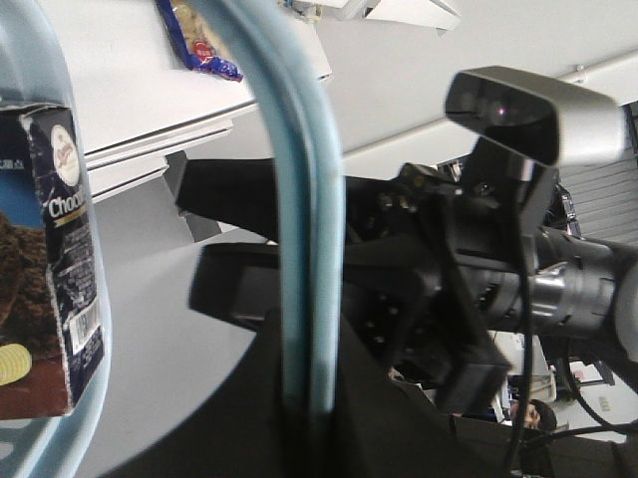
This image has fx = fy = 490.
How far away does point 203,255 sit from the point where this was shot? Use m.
About 0.171 m
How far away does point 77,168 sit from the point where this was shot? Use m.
About 0.221 m
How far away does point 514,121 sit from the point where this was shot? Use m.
About 0.201 m
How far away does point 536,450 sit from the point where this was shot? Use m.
About 0.437 m
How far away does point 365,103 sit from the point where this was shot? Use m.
About 1.273 m
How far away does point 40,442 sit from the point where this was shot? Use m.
About 0.204 m
